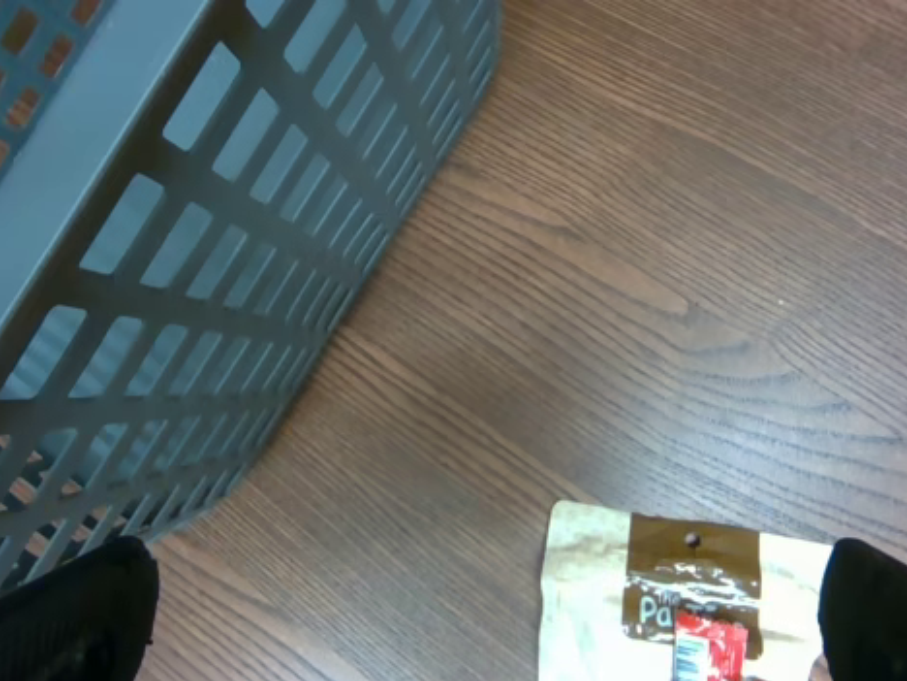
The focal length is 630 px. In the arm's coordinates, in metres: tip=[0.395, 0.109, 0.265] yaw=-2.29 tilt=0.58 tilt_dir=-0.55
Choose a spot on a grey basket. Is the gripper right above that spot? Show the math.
Grey basket: pixel (192, 165)
Spot straight below the gripper: (530, 462)
Gap right in the picture ≈ -0.078 m
Gap up in the picture ≈ 0.087 m
Picture right, in the arm's axes = (cos(yaw), sin(yaw)) = (cos(-2.29), sin(-2.29)) = (-0.659, -0.752)
Picture up, in the arm's axes = (-sin(yaw), cos(yaw)) = (0.752, -0.659)
Move = gap right * picture right + gap up * picture up = -0.078 * (-0.659, -0.752) + 0.087 * (0.752, -0.659) = (0.117, 0.001) m
New position = tip + move = (0.395, 0.109) + (0.117, 0.001) = (0.512, 0.110) m
Distance to move = sqrt(0.117^2 + 0.001^2) = 0.117 m
Lined up (within 0.02 m)? 0.117 >= 0.02, so no
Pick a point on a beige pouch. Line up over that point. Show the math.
Beige pouch: pixel (636, 565)
Spot straight below the gripper: (530, 462)
Gap right in the picture ≈ 0.058 m
Gap up in the picture ≈ -0.054 m
Picture right, in the arm's axes = (cos(yaw), sin(yaw)) = (cos(-2.29), sin(-2.29)) = (-0.659, -0.752)
Picture up, in the arm's axes = (-sin(yaw), cos(yaw)) = (0.752, -0.659)
Move = gap right * picture right + gap up * picture up = 0.058 * (-0.659, -0.752) + (-0.054) * (0.752, -0.659) = (-0.079, -0.008) m
New position = tip + move = (0.395, 0.109) + (-0.079, -0.008) = (0.316, 0.101) m
Distance to move = sqrt((-0.079)^2 + (-0.008)^2) = 0.079 m
Lined up before moving (within 0.02 m)? 0.079 >= 0.02, so no
